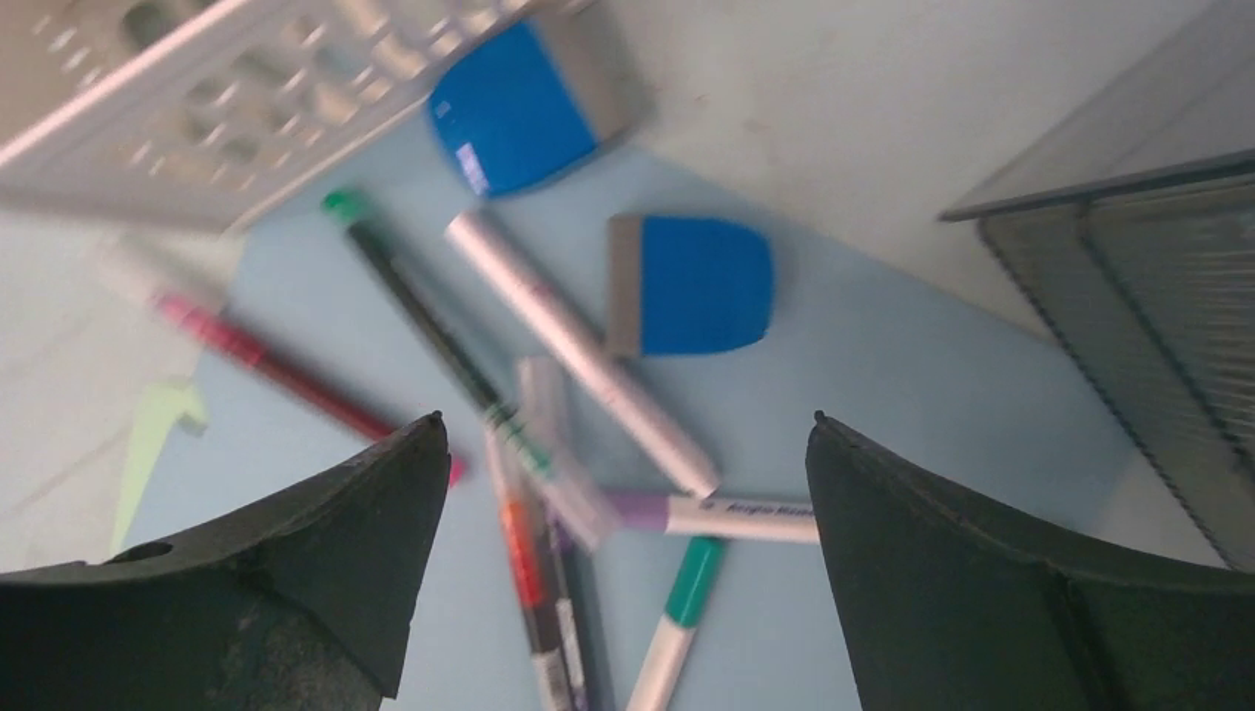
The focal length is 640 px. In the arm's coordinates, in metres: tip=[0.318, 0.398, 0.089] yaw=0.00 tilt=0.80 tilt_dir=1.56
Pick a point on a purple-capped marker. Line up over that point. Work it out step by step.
Purple-capped marker: pixel (725, 514)
Spot straight below the gripper: (624, 389)
Error right in the image ≈ 0.034 m
Error up in the image ≈ -0.043 m
Image right, in the arm's axes = (cos(yaw), sin(yaw)) = (cos(0.00), sin(0.00)) = (1.000, 0.000)
Image up, in the arm's axes = (-sin(yaw), cos(yaw)) = (0.000, 1.000)
Move = error right × image right + error up × image up = 0.034 × (1.000, 0.000) + (-0.043) × (0.000, 1.000) = (0.034, -0.043) m
Goal = tip + move = (0.318, 0.398) + (0.034, -0.043) = (0.352, 0.355) m
Length of the move = √(0.034² + (-0.043)²) = 0.055 m
Already lined up (within 0.02 m)? 0.055 ≥ 0.02, so no
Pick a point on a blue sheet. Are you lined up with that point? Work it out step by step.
Blue sheet: pixel (888, 385)
Spot straight below the gripper: (624, 389)
Error right in the image ≈ 0.092 m
Error up in the image ≈ -0.001 m
Image right, in the arm's axes = (cos(yaw), sin(yaw)) = (cos(0.00), sin(0.00)) = (1.000, 0.000)
Image up, in the arm's axes = (-sin(yaw), cos(yaw)) = (0.000, 1.000)
Move = error right × image right + error up × image up = 0.092 × (1.000, 0.000) + (-0.001) × (0.000, 1.000) = (0.092, -0.001) m
Goal = tip + move = (0.318, 0.398) + (0.092, -0.001) = (0.410, 0.397) m
Length of the move = √(0.092² + (-0.001)²) = 0.092 m
Lined up (within 0.02 m)? 0.092 ≥ 0.02, so no
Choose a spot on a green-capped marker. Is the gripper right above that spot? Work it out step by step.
Green-capped marker: pixel (681, 593)
Spot straight below the gripper: (624, 389)
Error right in the image ≈ 0.019 m
Error up in the image ≈ -0.071 m
Image right, in the arm's axes = (cos(yaw), sin(yaw)) = (cos(0.00), sin(0.00)) = (1.000, 0.000)
Image up, in the arm's axes = (-sin(yaw), cos(yaw)) = (0.000, 1.000)
Move = error right × image right + error up × image up = 0.019 × (1.000, 0.000) + (-0.071) × (0.000, 1.000) = (0.019, -0.071) m
Goal = tip + move = (0.318, 0.398) + (0.019, -0.071) = (0.337, 0.327) m
Length of the move = √(0.019² + (-0.071)²) = 0.073 m
Lined up (within 0.02 m)? 0.073 ≥ 0.02, so no
